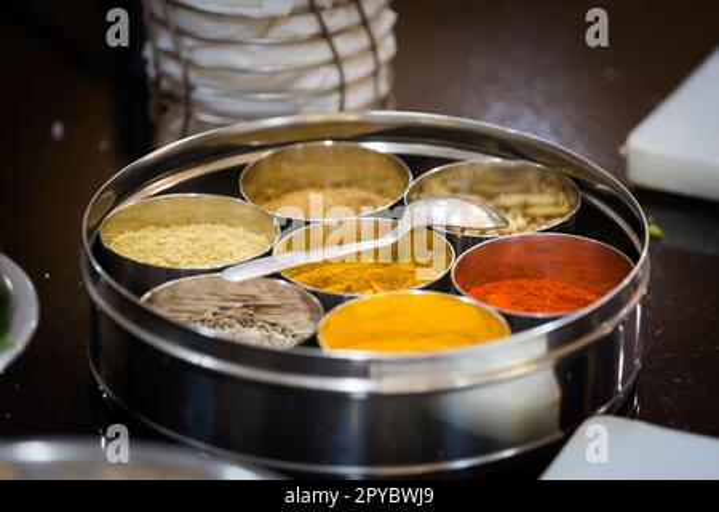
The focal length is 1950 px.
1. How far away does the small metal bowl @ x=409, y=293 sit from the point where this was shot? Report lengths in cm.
69.7
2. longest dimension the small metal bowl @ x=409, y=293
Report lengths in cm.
6.3
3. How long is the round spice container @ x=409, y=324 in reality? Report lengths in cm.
6.7
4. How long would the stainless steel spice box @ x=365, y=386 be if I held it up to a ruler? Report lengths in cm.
18.4
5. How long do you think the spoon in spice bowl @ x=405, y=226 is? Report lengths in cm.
10.9
